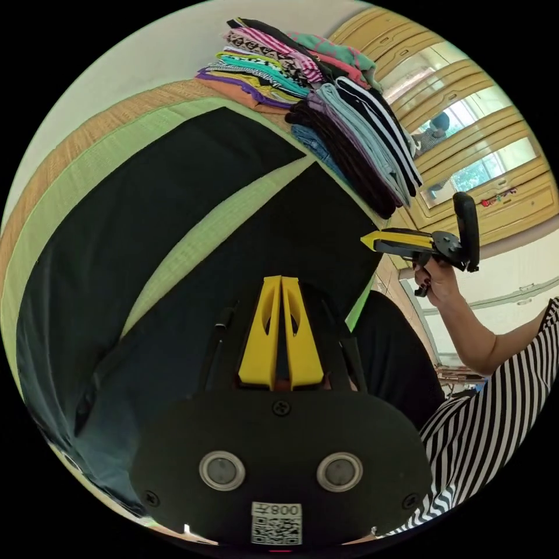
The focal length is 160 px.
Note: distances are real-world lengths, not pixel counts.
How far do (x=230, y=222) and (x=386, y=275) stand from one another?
174.0cm

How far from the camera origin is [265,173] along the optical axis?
308 millimetres

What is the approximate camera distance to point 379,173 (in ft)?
1.179

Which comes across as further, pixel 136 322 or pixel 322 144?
pixel 322 144

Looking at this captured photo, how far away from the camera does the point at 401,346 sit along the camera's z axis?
289mm

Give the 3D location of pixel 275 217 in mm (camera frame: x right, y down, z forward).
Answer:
(-12, -125, 294)

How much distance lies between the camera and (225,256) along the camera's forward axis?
0.802 ft

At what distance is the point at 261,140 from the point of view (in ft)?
1.073

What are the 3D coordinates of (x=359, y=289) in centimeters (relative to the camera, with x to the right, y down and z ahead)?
(17.3, 1.2, 33.7)

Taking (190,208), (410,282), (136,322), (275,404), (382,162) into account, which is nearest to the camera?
(275,404)

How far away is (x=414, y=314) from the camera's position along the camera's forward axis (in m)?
1.690

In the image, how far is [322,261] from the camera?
31.3cm

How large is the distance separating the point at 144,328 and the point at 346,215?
0.474 m

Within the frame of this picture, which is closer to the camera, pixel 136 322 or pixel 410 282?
pixel 136 322

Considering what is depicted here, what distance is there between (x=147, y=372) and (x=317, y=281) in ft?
1.037

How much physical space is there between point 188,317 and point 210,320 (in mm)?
31

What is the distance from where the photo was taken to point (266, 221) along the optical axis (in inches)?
11.22

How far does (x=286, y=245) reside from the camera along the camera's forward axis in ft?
0.951

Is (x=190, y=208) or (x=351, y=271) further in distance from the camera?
(x=351, y=271)

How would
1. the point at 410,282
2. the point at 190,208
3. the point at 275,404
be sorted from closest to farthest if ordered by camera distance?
1. the point at 275,404
2. the point at 190,208
3. the point at 410,282

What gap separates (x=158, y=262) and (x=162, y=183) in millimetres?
155

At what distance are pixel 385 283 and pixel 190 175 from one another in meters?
1.767

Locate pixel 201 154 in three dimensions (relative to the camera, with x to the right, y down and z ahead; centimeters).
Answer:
(-16.7, -27.1, 25.4)
